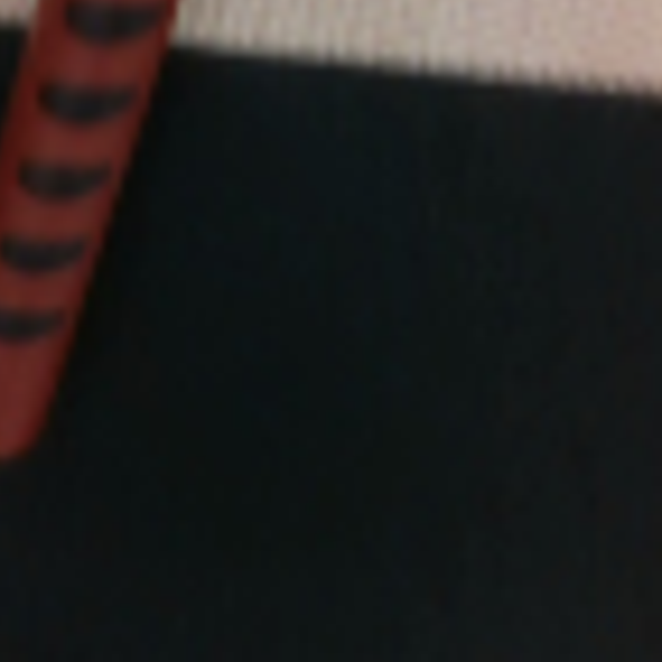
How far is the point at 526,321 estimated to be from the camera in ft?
0.70

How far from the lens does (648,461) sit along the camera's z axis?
0.23m

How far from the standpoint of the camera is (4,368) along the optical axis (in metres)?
0.19

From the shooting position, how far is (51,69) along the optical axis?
171 mm

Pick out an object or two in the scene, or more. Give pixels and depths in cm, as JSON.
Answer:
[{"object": "sausage", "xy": [97, 60], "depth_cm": 16.9}]

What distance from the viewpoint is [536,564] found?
0.24 m

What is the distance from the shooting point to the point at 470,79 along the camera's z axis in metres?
0.19

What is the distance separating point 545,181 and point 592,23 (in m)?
0.02

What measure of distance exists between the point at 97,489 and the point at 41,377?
0.04m

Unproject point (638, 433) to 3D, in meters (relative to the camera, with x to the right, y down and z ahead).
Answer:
(0.059, 0.015, 0.224)

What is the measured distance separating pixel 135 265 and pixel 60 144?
0.111 feet

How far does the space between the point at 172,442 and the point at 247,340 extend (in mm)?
23

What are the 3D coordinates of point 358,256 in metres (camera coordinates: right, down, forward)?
(0.005, -0.010, 0.206)

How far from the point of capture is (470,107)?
195 millimetres

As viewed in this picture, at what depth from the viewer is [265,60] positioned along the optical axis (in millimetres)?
190
